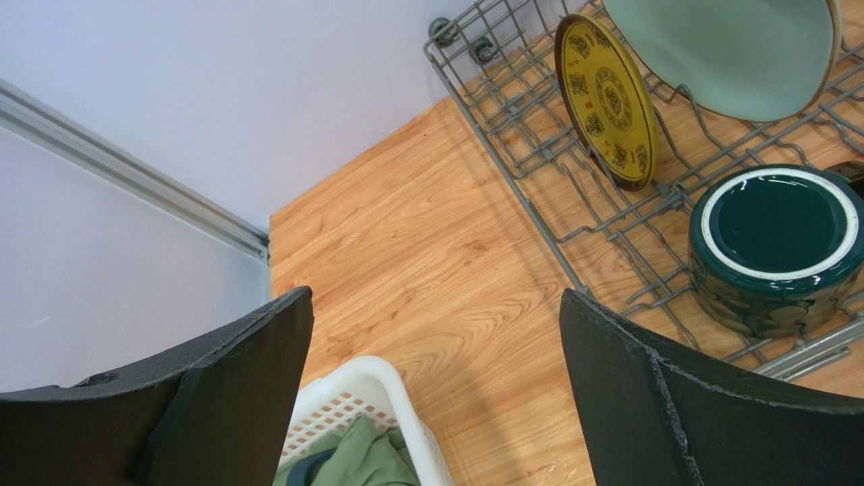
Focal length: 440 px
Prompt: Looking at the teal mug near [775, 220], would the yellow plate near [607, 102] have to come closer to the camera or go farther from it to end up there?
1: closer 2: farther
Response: 1

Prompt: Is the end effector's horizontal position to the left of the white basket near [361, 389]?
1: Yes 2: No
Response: 2

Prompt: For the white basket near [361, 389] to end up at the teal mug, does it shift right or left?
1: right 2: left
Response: 1

